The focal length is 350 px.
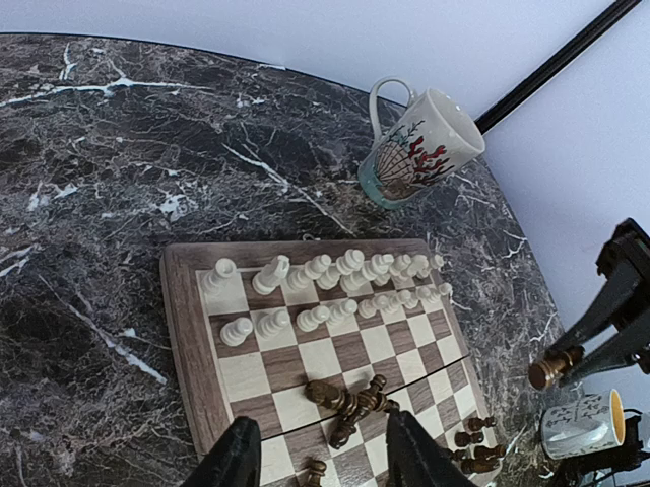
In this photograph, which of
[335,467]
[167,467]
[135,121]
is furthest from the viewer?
[135,121]

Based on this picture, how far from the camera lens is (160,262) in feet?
0.744

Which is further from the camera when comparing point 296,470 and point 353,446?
point 353,446

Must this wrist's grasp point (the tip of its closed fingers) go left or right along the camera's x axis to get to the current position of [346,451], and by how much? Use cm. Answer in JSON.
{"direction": "right", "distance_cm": 2.0}

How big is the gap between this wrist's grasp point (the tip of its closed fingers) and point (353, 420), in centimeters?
15.3

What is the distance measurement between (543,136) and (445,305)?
0.614 m

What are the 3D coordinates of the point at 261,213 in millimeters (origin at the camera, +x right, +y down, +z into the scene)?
(-50, -29, 319)

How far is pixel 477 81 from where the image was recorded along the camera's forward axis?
0.656 m

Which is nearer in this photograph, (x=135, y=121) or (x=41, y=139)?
(x=41, y=139)

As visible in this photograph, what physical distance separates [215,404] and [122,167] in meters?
0.205

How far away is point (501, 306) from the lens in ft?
1.572

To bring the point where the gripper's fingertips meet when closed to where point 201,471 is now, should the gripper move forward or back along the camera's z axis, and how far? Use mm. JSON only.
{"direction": "back", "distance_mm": 31}

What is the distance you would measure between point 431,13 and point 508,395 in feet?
1.937

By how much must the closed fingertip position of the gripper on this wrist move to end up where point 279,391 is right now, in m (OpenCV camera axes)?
(-0.027, 0.045, 0.129)

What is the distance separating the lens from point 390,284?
1.075 feet

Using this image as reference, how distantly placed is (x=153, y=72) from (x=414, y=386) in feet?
1.372

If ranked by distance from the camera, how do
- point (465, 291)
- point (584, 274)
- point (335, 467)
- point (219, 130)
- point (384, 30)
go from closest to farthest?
1. point (335, 467)
2. point (219, 130)
3. point (465, 291)
4. point (384, 30)
5. point (584, 274)

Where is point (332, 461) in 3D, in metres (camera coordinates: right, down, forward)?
(0.012, 0.152, 0.214)

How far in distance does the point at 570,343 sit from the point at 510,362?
314mm

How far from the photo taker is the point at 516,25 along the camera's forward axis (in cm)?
51.2

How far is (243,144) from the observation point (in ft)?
1.141

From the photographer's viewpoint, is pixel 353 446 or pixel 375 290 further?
pixel 375 290

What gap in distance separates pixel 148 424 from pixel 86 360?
58mm

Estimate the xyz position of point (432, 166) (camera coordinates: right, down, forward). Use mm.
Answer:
(123, -83, 351)

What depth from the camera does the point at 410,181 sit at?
0.375 metres

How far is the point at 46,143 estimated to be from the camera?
0.227 meters

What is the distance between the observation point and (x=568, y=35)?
0.546 metres
